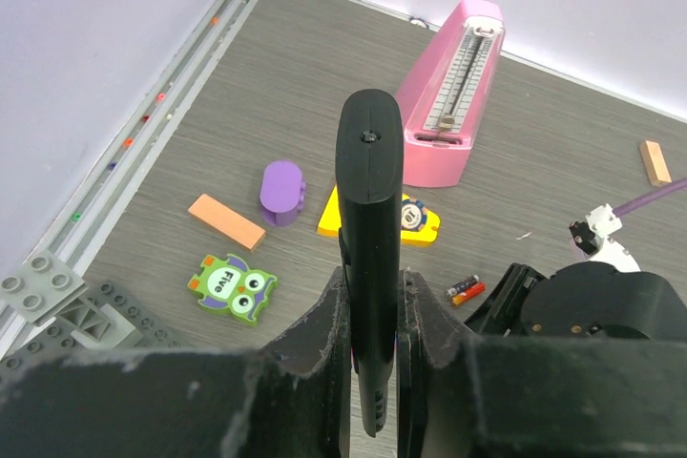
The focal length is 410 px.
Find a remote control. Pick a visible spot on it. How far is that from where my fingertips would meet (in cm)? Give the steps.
Where the fingertips would meet: pixel (380, 281), depth ~ 14.9 cm
Remote control: pixel (369, 191), depth ~ 8.0 cm
Ahead = object depth - fingertip depth = 8.0 - 14.9 = -6.9 cm
Right of the fingertips ~ -0.1 cm
Down from the fingertips ~ -2.6 cm
Total distance = sqrt(ahead**2 + right**2 + down**2) = sqrt((-6.9)**2 + (-0.1)**2 + (-2.6)**2) = 7.4 cm
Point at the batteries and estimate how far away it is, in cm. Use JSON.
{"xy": [465, 289], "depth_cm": 44.4}
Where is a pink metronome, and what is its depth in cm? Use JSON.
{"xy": [456, 95], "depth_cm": 41.2}
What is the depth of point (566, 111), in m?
0.64
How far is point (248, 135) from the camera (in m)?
0.48
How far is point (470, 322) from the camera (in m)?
0.36
